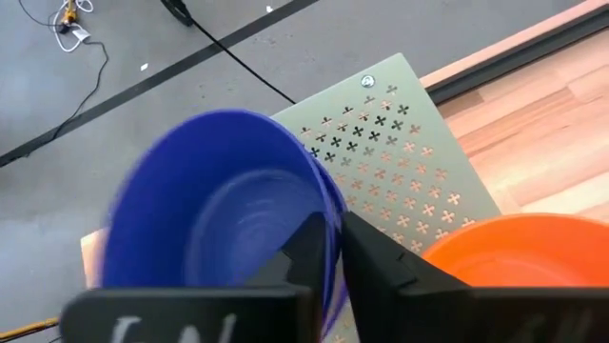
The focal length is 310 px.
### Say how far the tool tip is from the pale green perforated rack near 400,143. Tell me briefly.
It's 11.1 centimetres.

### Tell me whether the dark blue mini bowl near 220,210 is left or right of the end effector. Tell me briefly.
My answer: left.

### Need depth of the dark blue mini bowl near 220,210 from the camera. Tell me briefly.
It's 16.7 centimetres away.

